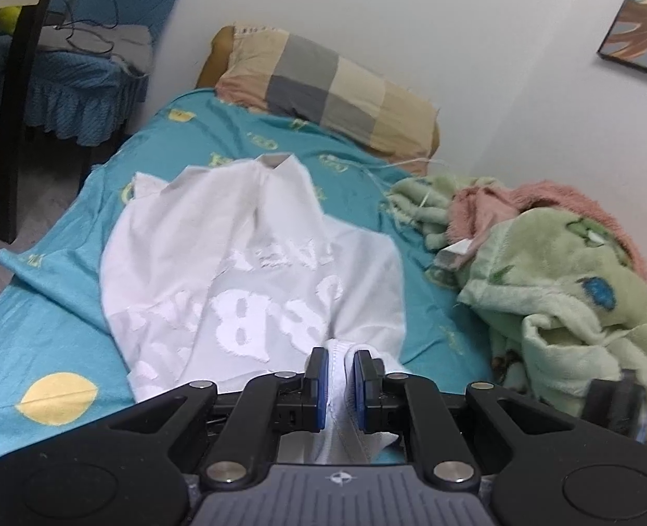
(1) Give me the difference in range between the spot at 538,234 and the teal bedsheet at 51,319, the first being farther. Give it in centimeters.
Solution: 28.5
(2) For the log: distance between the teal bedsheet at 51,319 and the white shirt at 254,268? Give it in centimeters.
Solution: 19.0
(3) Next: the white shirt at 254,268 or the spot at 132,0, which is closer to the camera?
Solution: white shirt at 254,268
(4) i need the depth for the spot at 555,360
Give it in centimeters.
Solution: 38.8
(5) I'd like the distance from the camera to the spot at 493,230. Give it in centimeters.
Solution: 60.6
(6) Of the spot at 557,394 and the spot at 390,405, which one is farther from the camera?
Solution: spot at 557,394
